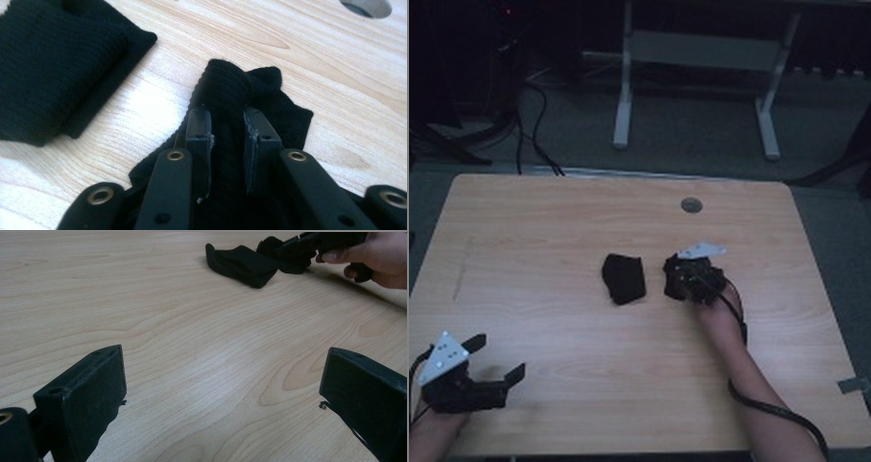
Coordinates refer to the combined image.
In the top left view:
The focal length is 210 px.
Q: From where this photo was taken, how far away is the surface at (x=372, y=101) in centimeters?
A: 13.9 cm
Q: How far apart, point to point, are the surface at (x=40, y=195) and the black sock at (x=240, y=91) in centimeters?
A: 10.4 cm
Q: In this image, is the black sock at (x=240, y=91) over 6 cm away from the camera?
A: yes
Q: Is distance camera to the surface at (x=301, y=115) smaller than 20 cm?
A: yes
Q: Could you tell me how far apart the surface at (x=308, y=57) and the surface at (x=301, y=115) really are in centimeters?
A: 6.7 cm
